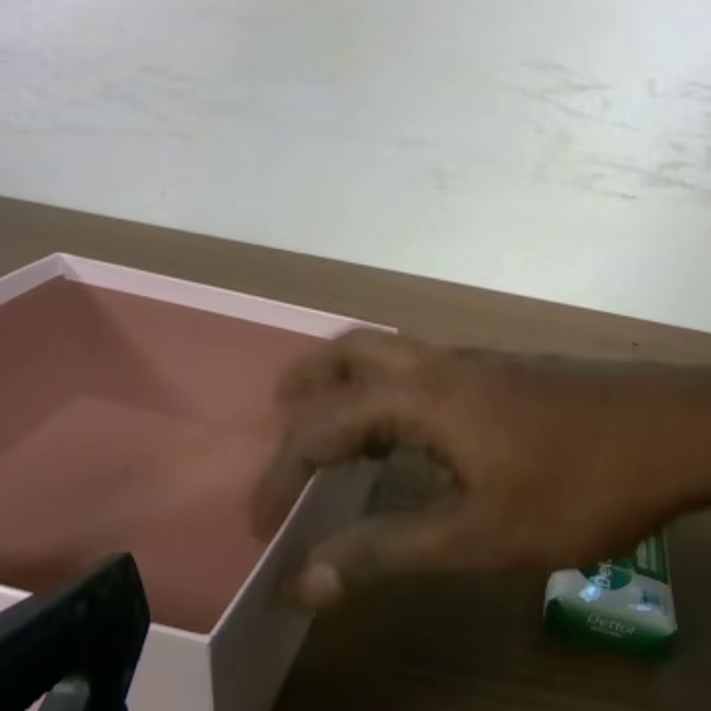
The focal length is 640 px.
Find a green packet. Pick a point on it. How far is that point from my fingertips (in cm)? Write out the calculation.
Where the fingertips would meet: pixel (451, 589), depth ≈ 9.5 cm
Green packet: pixel (609, 601), depth ≈ 28.3 cm
Ahead = object depth - fingertip depth = 28.3 - 9.5 = 18.8 cm
Right of the fingertips ≈ 7.0 cm
Down from the fingertips ≈ 7.5 cm
Straight-line distance = √(ahead² + right² + down²) = √(18.8² + 7.0² + 7.5²) = 21.4 cm
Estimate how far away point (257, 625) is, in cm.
20.4
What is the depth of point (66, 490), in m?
0.320
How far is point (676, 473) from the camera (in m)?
0.177
